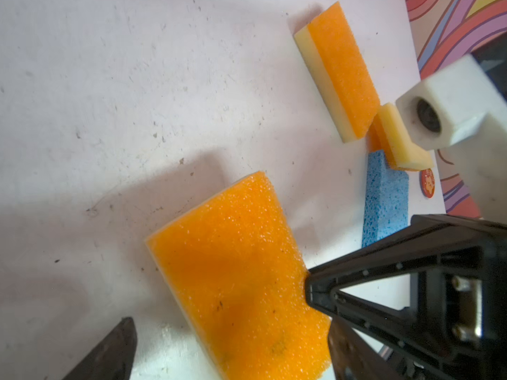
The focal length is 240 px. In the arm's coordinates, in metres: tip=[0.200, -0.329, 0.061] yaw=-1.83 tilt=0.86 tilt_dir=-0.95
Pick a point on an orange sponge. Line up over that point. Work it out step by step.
Orange sponge: at (231, 269)
Spot straight below the gripper: (213, 325)
Offset right in the image: about 0.009 m
Offset up in the image: about 0.022 m
Image right, in the arm's axes = (cos(yaw), sin(yaw)) = (cos(-1.83), sin(-1.83)) = (-0.256, -0.967)
Image up, in the arm's axes = (-sin(yaw), cos(yaw)) = (0.967, -0.256)
Move = offset right * image right + offset up * image up = 0.009 * (-0.256, -0.967) + 0.022 * (0.967, -0.256) = (0.019, -0.014) m
New position = tip + move = (0.200, -0.329) + (0.019, -0.014) = (0.219, -0.343) m
Length of the move = sqrt(0.019^2 + (-0.014)^2) = 0.024 m
Lined up to begin with (within 0.02 m)? 0.024 >= 0.02, so no
